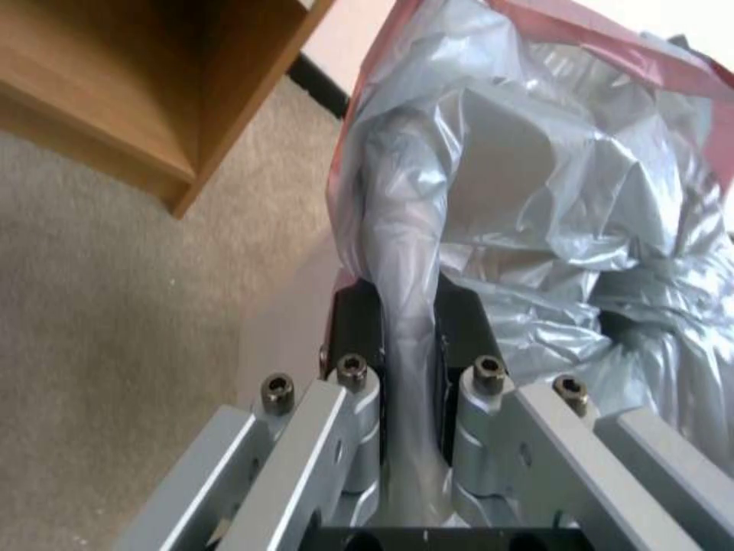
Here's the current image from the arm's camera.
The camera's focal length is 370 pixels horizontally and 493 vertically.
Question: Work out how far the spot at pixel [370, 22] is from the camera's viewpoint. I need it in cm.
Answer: 72.5 cm

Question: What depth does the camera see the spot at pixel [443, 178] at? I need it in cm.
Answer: 12.0 cm

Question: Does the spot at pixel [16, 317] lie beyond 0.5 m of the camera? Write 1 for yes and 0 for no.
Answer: 0

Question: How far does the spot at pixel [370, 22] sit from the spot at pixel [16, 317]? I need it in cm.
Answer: 64.9 cm

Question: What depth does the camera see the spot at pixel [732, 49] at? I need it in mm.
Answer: 845 mm

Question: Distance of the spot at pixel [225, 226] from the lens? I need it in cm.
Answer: 52.9 cm

